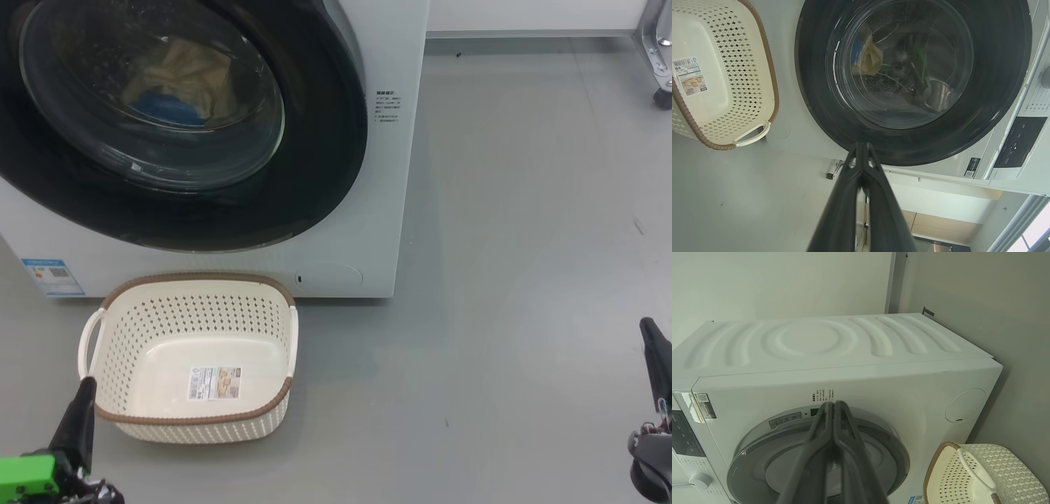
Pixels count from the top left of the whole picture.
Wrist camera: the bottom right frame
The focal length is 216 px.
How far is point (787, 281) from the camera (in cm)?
90.2
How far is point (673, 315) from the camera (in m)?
0.905
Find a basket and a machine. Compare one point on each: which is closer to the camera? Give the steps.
Basket: pixel (1019, 485), depth ≈ 41.8 cm
Machine: pixel (863, 393), depth ≈ 46.1 cm
Compare the depths: 41.8 < 46.1
Closer to the camera: basket
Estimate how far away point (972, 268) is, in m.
0.584
